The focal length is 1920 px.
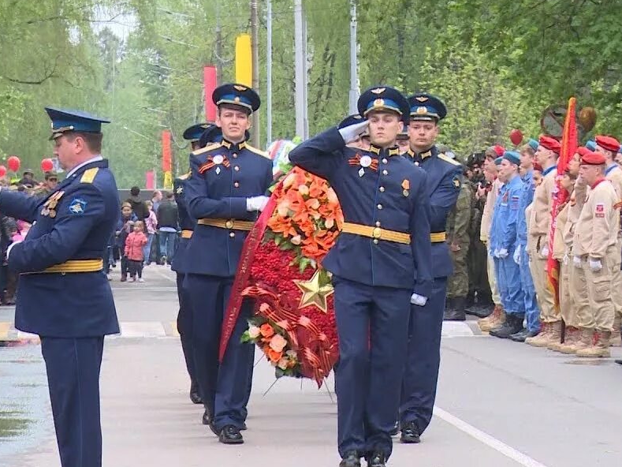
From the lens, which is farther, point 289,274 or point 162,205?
point 162,205

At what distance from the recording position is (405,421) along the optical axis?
1300 cm

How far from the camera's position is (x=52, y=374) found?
9.82m

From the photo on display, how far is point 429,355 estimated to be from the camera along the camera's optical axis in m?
13.1

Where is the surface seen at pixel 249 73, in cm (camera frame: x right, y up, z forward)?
(-170, 441, 5303)

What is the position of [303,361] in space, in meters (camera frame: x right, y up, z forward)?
(-0.05, -0.92, 13.84)

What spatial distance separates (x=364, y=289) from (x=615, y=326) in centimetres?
1124

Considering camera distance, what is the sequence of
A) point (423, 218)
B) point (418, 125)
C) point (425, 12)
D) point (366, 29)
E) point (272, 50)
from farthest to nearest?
point (272, 50), point (366, 29), point (425, 12), point (418, 125), point (423, 218)

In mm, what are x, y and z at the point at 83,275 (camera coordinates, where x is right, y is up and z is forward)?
(-1162, -215, 9784)

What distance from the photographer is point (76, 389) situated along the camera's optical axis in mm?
9771

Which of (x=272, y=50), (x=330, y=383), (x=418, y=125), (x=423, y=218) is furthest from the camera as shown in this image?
(x=272, y=50)

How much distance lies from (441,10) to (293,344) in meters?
20.2

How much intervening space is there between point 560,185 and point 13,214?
11873 mm

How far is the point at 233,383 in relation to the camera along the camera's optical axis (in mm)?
13131

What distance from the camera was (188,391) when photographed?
54.7 feet

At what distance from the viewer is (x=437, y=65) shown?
47452 millimetres

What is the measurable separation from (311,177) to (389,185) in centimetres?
235

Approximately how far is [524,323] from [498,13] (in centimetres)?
994

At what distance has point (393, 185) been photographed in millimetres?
11473

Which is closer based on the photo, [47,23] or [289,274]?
[289,274]

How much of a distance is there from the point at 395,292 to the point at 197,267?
247 centimetres

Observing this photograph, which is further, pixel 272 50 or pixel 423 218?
pixel 272 50

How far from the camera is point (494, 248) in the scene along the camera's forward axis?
23413 millimetres
